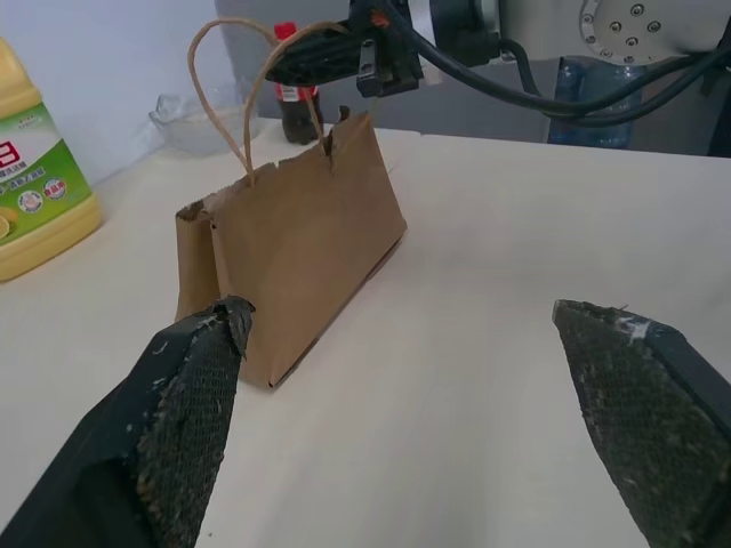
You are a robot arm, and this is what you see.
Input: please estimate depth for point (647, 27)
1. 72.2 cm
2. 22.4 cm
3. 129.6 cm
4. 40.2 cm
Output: 2. 22.4 cm
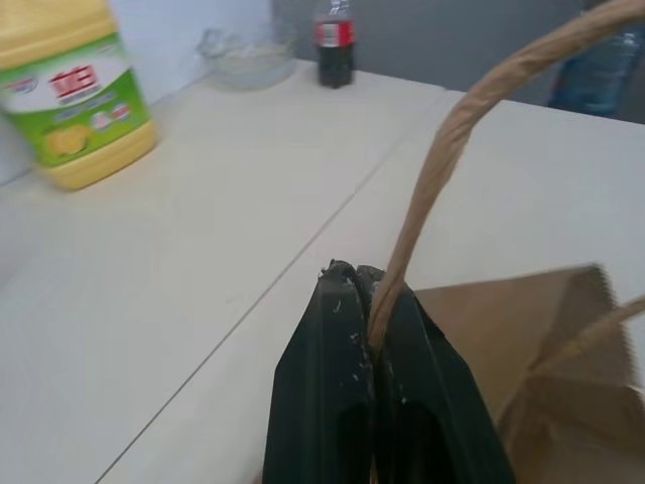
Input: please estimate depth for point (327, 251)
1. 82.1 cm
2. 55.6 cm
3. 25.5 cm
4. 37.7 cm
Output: 4. 37.7 cm
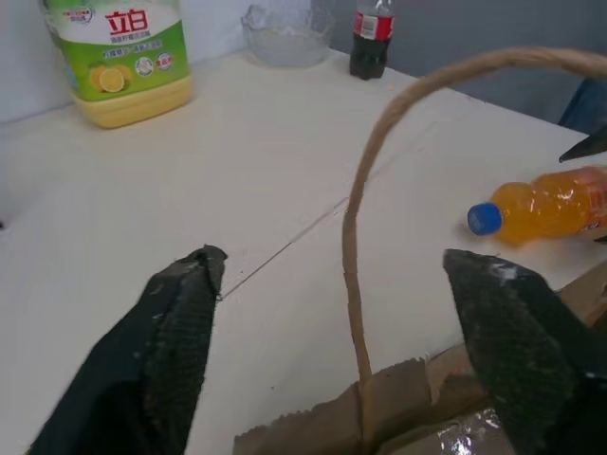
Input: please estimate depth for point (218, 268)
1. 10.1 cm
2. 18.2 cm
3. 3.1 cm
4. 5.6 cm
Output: 1. 10.1 cm
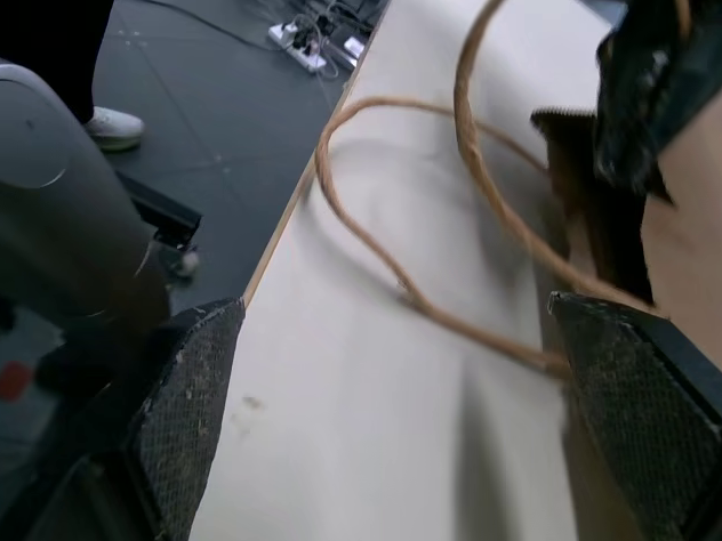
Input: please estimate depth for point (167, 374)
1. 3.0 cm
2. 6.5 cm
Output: 2. 6.5 cm
